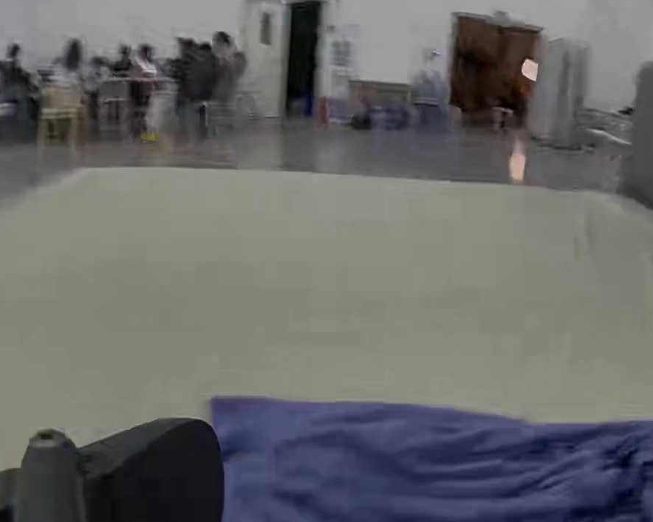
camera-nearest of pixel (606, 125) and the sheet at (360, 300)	the sheet at (360, 300)
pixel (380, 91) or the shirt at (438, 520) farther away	pixel (380, 91)
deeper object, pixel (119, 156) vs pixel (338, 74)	pixel (338, 74)
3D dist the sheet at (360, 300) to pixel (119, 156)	467.6 centimeters
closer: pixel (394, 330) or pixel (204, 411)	pixel (204, 411)
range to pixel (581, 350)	45.8 centimeters
